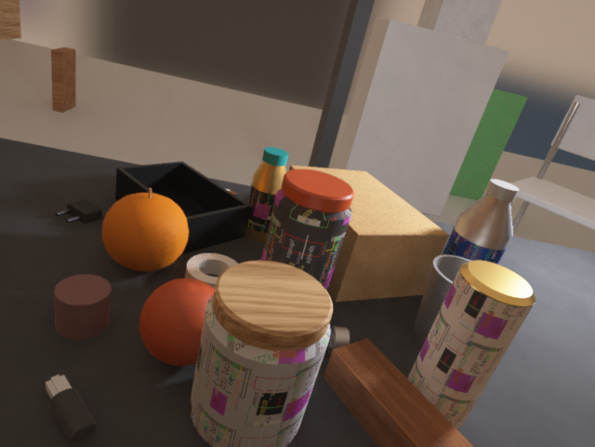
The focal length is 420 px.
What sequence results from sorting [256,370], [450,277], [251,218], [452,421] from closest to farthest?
[256,370] → [452,421] → [450,277] → [251,218]

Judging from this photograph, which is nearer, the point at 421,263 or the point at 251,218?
the point at 421,263

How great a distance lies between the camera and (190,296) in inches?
12.17

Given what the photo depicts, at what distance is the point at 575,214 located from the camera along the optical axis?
1581mm

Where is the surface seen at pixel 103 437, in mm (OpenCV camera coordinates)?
(-124, 137, 269)

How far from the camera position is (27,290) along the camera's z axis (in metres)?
0.37

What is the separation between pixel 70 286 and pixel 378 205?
0.34 meters

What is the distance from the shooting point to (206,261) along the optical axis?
442 millimetres

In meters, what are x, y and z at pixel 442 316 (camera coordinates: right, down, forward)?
(0.108, 0.069, 0.315)

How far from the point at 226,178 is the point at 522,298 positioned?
2138 mm

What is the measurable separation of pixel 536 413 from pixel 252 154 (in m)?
2.57

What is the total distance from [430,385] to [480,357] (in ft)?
0.15

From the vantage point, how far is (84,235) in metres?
0.46

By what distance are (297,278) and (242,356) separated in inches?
2.64

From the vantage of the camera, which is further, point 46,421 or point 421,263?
point 421,263

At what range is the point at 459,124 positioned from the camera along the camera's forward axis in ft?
7.59

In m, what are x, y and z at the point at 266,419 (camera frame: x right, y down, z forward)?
(-0.019, 0.120, 0.258)

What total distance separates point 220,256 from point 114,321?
0.421 ft

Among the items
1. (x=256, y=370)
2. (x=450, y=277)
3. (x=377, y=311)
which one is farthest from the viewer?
(x=377, y=311)

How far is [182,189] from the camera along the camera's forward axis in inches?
23.92

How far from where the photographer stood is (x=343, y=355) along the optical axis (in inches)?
13.42

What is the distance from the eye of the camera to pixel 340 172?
590 millimetres

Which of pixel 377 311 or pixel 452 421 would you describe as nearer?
pixel 452 421
